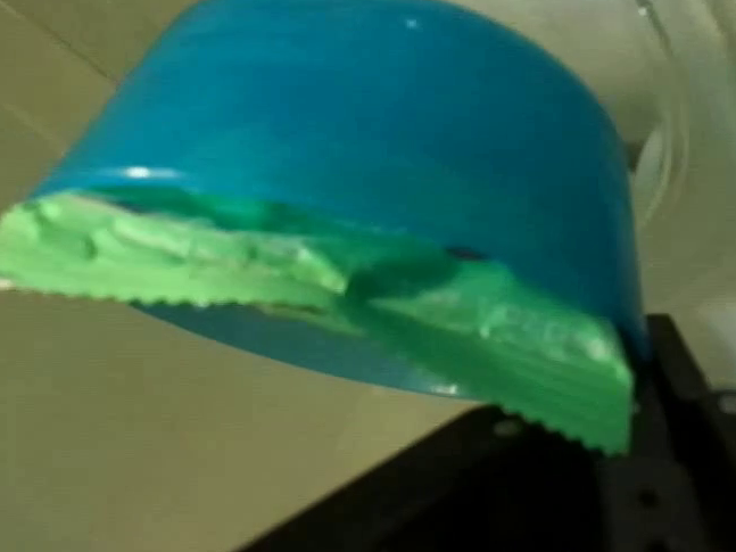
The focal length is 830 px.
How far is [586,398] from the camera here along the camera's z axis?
111mm

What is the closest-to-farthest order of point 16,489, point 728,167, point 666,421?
point 666,421
point 728,167
point 16,489

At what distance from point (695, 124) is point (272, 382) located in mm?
239

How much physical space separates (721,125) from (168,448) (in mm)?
260

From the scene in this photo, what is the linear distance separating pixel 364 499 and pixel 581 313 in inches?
1.51

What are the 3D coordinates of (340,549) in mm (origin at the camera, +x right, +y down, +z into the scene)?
(-3, 31, 96)

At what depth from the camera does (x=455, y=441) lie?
0.381 feet

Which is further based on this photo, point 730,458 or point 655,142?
point 655,142

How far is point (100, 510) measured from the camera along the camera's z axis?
34.3cm

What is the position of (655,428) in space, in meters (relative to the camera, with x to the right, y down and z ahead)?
(0.042, 0.022, 0.117)

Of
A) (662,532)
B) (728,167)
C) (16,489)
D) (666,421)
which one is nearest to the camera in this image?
(662,532)

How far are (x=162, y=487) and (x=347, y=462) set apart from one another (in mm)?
83

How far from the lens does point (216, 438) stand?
1.220 feet

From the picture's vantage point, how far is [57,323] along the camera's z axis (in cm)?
35.0

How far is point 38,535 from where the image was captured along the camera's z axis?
330 millimetres

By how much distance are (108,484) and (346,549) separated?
0.904ft

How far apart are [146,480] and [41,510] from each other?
0.039m

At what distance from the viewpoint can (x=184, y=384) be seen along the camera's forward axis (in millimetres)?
372

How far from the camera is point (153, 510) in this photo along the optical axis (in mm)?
352

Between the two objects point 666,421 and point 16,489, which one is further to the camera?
point 16,489

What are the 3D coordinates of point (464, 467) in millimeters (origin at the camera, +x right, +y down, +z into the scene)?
(13, 25, 109)

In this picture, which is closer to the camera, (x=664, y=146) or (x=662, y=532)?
(x=662, y=532)

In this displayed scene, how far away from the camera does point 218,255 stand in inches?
4.03
